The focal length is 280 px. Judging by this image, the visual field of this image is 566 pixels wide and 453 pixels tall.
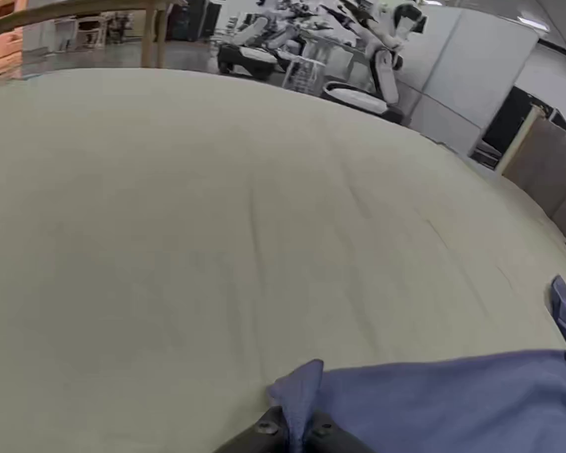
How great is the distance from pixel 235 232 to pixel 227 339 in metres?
0.080

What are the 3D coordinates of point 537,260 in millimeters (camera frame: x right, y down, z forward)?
(446, 34, 363)

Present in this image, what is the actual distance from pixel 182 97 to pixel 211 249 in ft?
1.224

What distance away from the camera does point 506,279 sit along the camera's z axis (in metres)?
0.259

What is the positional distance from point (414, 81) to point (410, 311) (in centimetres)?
364.6

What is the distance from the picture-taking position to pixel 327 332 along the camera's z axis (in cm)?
14.1

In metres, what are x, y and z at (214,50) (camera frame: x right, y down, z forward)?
(-0.837, -2.195, 3.056)

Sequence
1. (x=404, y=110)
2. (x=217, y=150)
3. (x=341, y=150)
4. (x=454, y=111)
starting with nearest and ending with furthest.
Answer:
(x=217, y=150)
(x=341, y=150)
(x=454, y=111)
(x=404, y=110)

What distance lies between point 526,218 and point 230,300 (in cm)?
78.7

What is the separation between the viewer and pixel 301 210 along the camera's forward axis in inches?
9.05

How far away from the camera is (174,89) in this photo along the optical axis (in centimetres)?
47.2

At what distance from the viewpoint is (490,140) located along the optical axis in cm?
349.7

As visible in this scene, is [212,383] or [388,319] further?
[388,319]

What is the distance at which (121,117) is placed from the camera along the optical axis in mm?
317

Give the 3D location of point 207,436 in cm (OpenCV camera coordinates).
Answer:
(-3.1, 7.9, 8.5)

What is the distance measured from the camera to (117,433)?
0.075m

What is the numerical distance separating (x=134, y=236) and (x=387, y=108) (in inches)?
96.08

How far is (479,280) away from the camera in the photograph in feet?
0.765

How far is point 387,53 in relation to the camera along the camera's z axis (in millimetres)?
1985

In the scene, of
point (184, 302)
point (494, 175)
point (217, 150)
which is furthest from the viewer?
point (494, 175)

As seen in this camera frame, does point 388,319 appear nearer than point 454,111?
Yes

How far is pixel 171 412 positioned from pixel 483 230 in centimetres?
43.3

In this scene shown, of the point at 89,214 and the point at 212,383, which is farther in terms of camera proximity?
the point at 89,214
